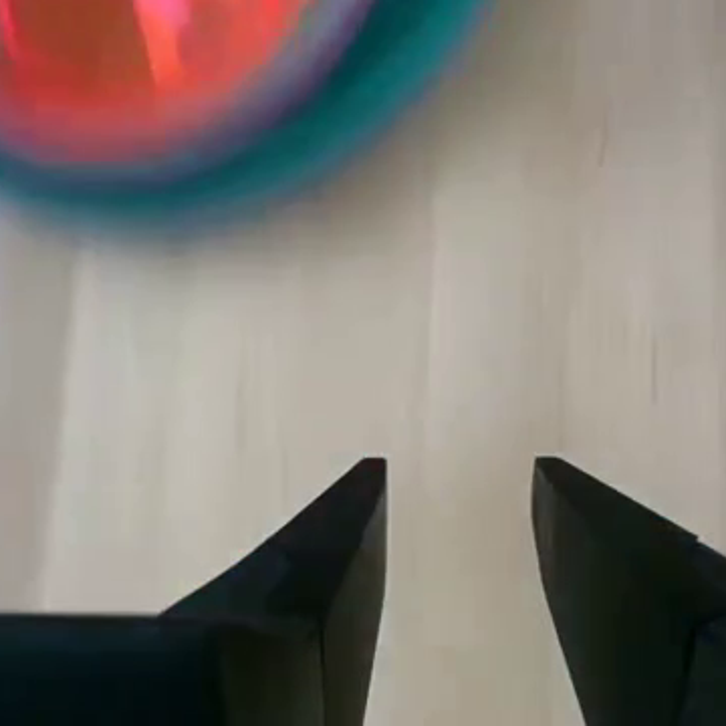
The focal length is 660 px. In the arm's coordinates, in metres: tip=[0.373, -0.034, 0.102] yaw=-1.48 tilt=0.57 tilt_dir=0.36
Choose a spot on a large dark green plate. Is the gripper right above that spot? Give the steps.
Large dark green plate: at (307, 144)
Where the gripper would land: (486, 493)
Offset right in the image ≈ -0.051 m
Offset up in the image ≈ 0.109 m
Image right, in the arm's axes = (cos(yaw), sin(yaw)) = (cos(-1.48), sin(-1.48)) = (0.091, -0.996)
Image up, in the arm's axes = (-sin(yaw), cos(yaw)) = (0.996, 0.091)
Move = offset right × image right + offset up × image up = -0.051 × (0.091, -0.996) + 0.109 × (0.996, 0.091) = (0.104, 0.061) m
New position = tip + move = (0.373, -0.034) + (0.104, 0.061) = (0.477, 0.027) m
Distance to move = √(0.104² + 0.061²) = 0.121 m
Lined up (within 0.02 m)? 0.121 ≥ 0.02, so no
